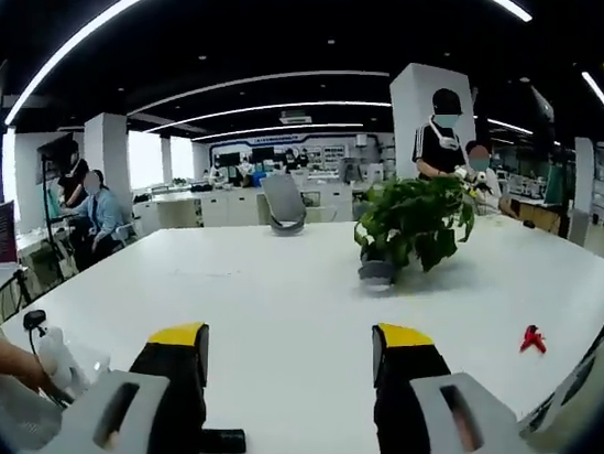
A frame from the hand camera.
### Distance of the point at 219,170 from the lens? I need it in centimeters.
495.3 centimeters

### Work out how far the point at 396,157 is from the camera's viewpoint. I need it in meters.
3.256 meters

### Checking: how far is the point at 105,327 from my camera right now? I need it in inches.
14.5 inches

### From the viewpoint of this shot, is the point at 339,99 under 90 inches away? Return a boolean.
false

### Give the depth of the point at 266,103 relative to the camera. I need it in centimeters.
426.2 centimeters

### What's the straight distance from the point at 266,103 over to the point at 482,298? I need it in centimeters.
483.9 centimeters

